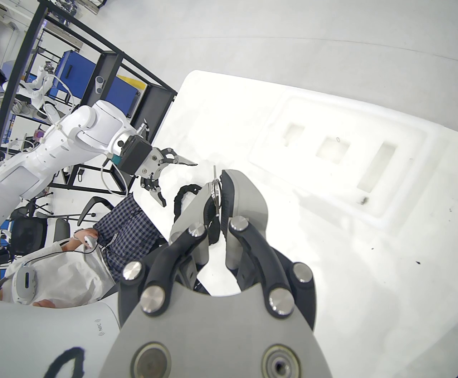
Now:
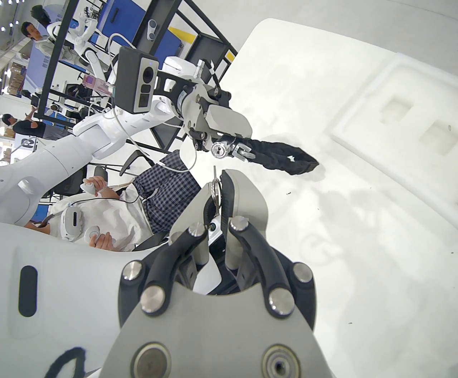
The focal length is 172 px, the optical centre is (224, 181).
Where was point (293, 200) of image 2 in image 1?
hidden
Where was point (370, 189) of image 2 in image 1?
[290, 202]
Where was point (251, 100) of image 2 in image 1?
[188, 139]
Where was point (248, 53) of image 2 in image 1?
[182, 100]
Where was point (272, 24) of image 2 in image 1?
[199, 75]
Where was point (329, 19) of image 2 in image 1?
[259, 61]
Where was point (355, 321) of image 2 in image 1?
hidden
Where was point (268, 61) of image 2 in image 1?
[199, 105]
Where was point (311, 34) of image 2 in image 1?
[227, 80]
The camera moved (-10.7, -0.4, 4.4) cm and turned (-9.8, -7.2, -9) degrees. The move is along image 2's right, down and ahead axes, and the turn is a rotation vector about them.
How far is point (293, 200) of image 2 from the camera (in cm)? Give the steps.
Same point in image 1: hidden, so can't triangulate
Depth ≈ 44.2 cm
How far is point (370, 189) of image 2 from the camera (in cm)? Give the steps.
Same point in image 1: (290, 202)
Lens distortion: too large to triangulate
Depth ≈ 34.6 cm
